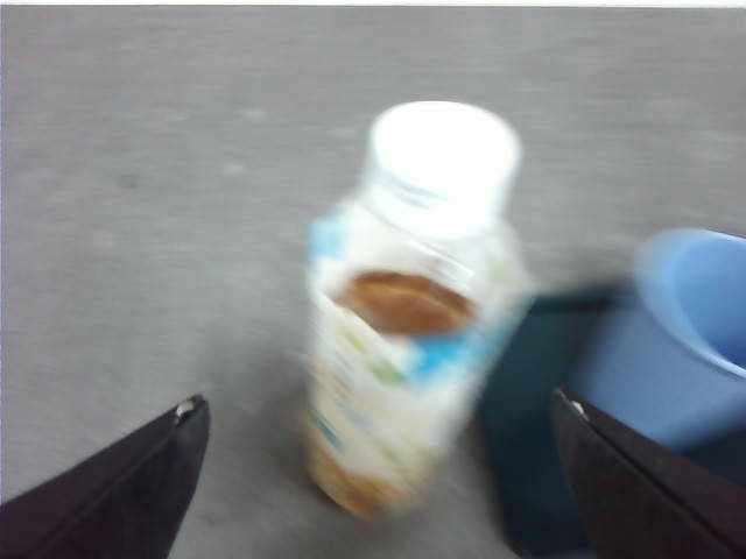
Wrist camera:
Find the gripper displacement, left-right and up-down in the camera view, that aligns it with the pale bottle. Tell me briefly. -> Move 0.5 cm to the right and 1.1 cm up.
